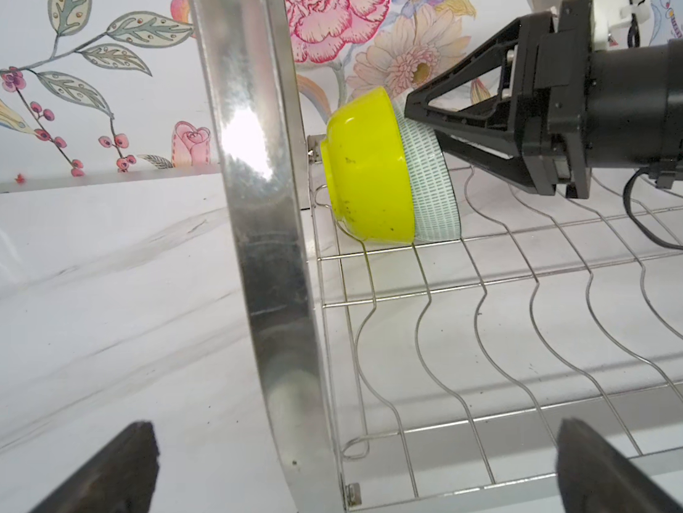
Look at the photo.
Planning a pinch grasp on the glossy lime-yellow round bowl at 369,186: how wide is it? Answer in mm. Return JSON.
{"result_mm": 56}
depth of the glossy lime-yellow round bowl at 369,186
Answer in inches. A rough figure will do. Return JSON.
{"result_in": 11}
